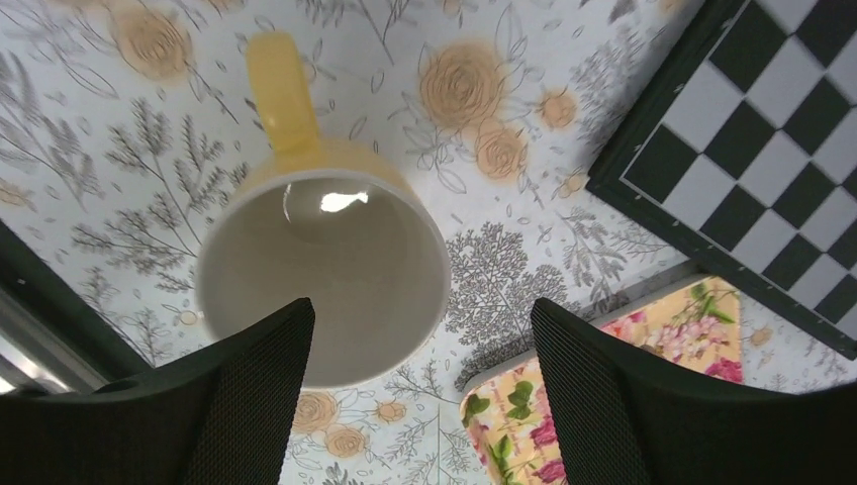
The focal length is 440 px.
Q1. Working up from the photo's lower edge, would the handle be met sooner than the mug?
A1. no

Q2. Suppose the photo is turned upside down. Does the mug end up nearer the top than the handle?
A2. yes

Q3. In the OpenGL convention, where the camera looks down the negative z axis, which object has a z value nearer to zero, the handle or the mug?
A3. the handle

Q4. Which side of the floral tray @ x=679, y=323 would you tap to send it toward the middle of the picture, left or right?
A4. right

